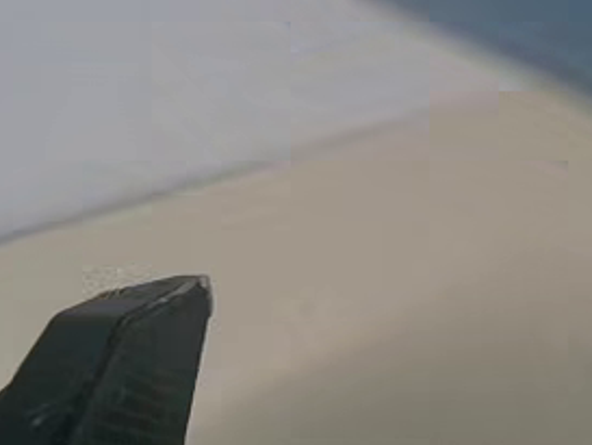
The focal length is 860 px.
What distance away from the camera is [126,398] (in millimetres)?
77

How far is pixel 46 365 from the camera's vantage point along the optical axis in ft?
0.249

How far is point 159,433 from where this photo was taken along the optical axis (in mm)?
85

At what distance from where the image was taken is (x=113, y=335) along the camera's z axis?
79mm

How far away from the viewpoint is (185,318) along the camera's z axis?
97 mm
